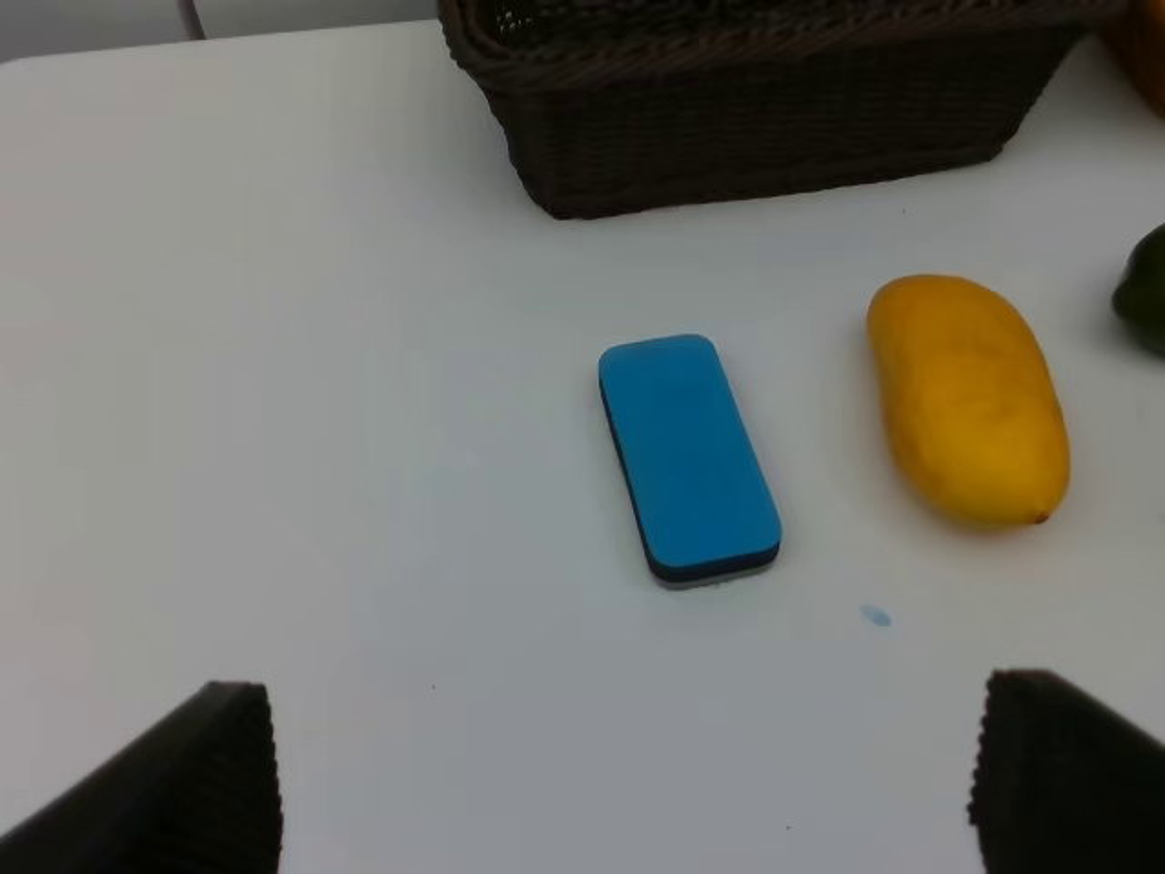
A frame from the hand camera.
Which would be the incorrect pick if the instruction was 'take the one on the right in this view', the avocado or the blue eraser block at pixel (705,510)? -> the blue eraser block
Suppose a sheet of paper hides the photo's right half. Would most of the mango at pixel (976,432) be hidden? -> yes
Cutting a strip off one side of this photo to lose the mango but keep the blue eraser block at pixel (705,510), which side should I cut, right or left? -> right
If I poke the avocado on its right side, will it slide toward the centre of the photo? -> yes
